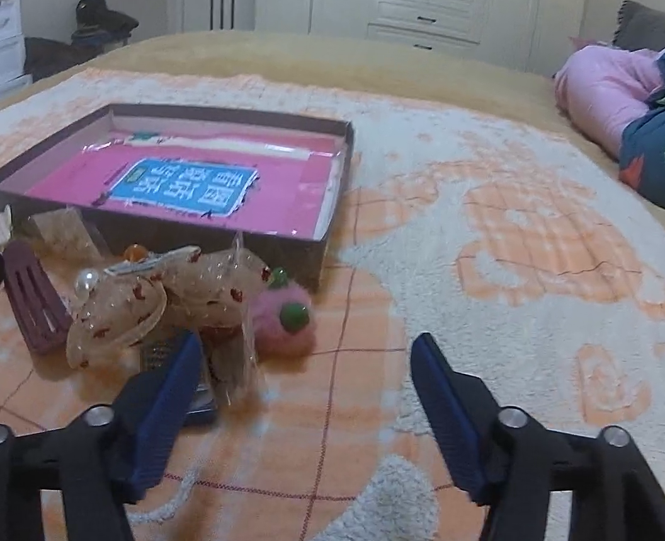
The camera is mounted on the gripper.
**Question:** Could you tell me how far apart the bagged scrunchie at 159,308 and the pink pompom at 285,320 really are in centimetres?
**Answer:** 7.1

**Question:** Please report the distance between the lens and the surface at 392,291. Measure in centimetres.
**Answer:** 24.1

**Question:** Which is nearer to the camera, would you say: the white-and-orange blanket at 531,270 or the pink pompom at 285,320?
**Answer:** pink pompom

